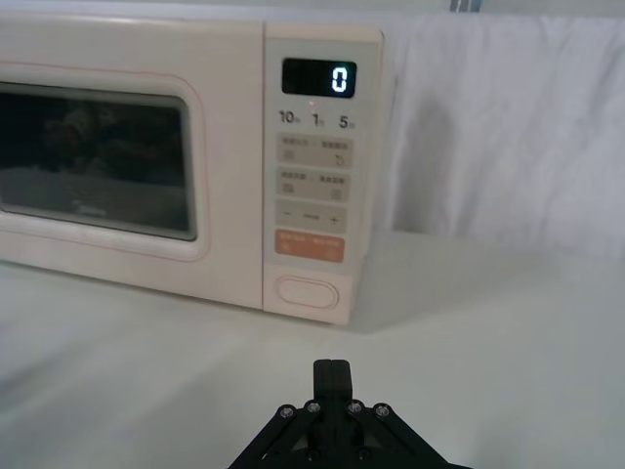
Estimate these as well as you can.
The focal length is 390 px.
[request] What is the longest measurement of the button at (307, 291) in millimeters?
[reply] 55
[request] Please tell me how long the orange key at (309, 244) is. Measure in millimeters.
[reply] 58
[request] Camera distance of the orange key at (309, 244) in millimeters?
[reply] 319
